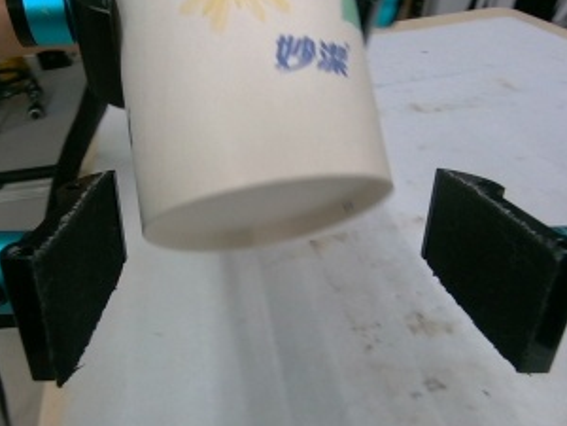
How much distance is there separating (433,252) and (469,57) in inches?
16.18

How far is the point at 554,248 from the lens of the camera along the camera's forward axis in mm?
75

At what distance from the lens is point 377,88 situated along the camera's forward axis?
40.5 cm

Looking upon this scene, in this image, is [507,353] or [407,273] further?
[407,273]

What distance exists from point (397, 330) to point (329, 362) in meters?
0.039

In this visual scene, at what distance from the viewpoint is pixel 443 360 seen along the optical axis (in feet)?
0.637

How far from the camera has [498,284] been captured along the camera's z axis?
0.289 ft

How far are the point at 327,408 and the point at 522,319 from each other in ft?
0.385

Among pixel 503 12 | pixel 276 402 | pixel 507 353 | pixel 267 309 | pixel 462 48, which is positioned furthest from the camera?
pixel 503 12

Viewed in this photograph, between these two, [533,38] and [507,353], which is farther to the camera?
[533,38]

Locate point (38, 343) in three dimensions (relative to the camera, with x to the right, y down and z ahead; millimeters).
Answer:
(-43, 23, 68)

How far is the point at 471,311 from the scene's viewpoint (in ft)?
0.319

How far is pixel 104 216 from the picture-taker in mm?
95

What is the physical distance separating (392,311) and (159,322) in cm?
12.0

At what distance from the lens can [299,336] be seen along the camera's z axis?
0.668 ft

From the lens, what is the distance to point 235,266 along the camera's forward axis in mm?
238

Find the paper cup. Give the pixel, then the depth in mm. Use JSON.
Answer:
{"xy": [252, 112], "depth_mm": 77}

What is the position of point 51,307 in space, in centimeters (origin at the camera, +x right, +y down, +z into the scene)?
(-4.1, 1.7, 6.9)
